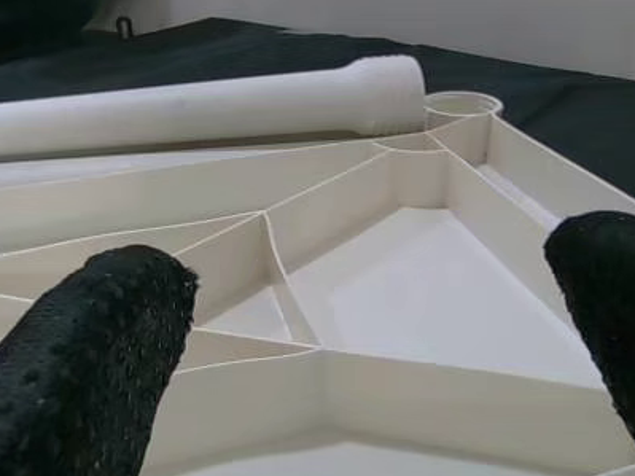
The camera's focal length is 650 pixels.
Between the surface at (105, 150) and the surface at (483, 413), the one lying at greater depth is the surface at (105, 150).
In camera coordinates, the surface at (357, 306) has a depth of 27.7 cm.
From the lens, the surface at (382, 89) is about 39.0 cm away.
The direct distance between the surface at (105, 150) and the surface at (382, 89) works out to 16.9 cm.
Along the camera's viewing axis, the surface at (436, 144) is 37.4 cm out.
